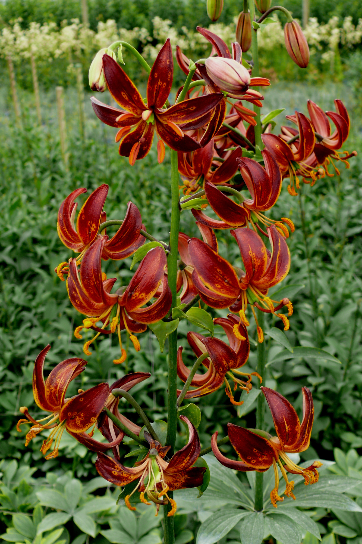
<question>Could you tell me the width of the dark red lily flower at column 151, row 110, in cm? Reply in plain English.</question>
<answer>It measures about 8.3cm.</answer>
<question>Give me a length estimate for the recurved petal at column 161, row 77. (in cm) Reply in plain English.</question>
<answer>Probably 4.4cm.</answer>
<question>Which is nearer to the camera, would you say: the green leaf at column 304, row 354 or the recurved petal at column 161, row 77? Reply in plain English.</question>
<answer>Closer: the recurved petal</answer>
